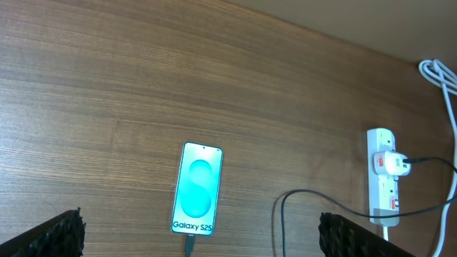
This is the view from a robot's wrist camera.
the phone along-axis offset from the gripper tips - 10.8 inches.
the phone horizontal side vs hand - Left.
